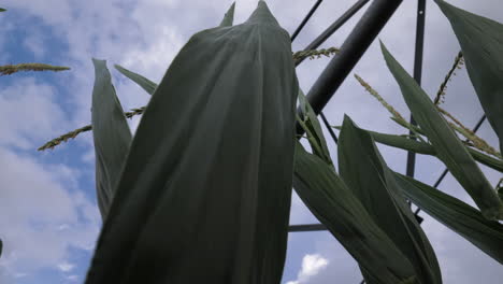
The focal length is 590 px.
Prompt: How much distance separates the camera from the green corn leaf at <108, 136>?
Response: The green corn leaf at <108, 136> lies at roughly 43.7 in from the camera.

